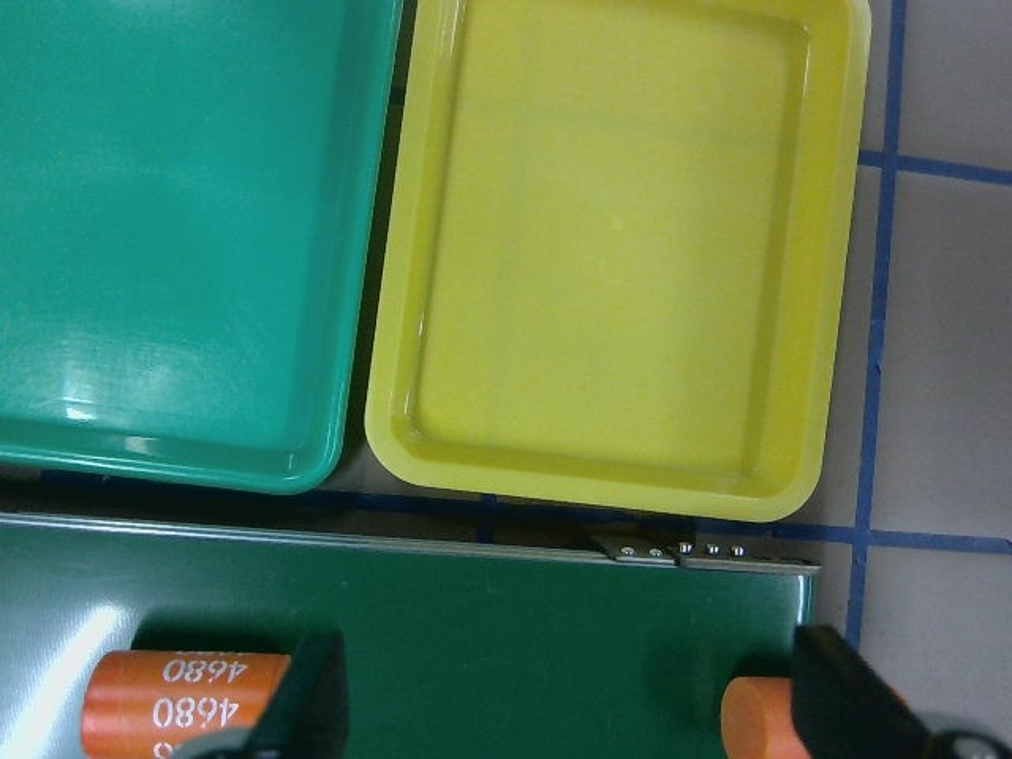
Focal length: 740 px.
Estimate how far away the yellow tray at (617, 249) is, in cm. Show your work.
True size ≈ 26.1 cm
Edge pixels: (392, 214), (843, 265)
Size in pixels = √((843 − 392)² + (265 − 214)²) = 454 px
Depth = focal length × true size / size in pixels = 740 × 26.1 / 454 = 42.5 cm
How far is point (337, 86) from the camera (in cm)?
42.2
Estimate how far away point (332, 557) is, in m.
0.360
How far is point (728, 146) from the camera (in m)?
0.450
